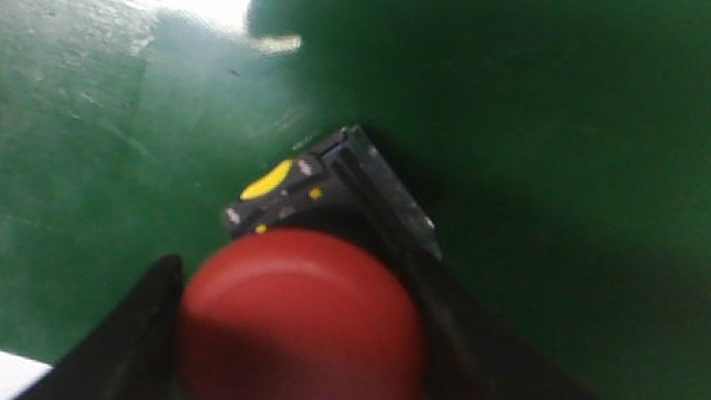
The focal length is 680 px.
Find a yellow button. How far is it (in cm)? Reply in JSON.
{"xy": [275, 177], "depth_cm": 13.7}
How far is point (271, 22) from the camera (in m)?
0.166
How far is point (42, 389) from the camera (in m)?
0.075
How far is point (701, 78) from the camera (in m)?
0.162
